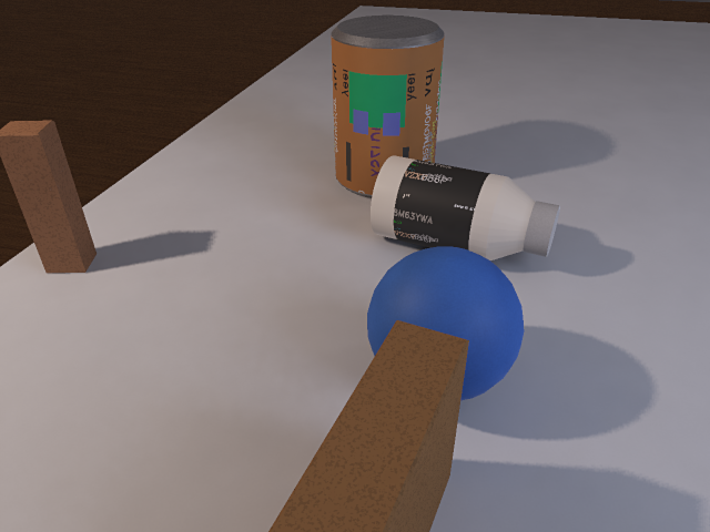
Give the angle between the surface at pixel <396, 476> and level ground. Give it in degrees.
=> 0°
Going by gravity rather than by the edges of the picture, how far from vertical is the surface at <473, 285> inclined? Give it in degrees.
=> 66°
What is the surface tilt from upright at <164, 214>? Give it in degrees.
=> 90°
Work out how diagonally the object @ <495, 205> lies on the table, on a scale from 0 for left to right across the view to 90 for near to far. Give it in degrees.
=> 26°
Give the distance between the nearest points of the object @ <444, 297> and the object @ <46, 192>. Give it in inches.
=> 7.2 in
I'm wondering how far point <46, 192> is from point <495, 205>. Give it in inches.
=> 9.6 in
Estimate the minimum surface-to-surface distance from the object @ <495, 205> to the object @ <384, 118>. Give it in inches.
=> 0.6 in
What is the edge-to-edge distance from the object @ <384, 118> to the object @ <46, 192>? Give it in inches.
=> 6.7 in
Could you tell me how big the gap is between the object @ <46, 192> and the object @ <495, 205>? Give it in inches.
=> 6.7 in
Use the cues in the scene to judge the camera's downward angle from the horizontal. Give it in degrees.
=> 35°
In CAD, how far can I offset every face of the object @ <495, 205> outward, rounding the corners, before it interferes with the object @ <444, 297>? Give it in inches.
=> 2.1 in
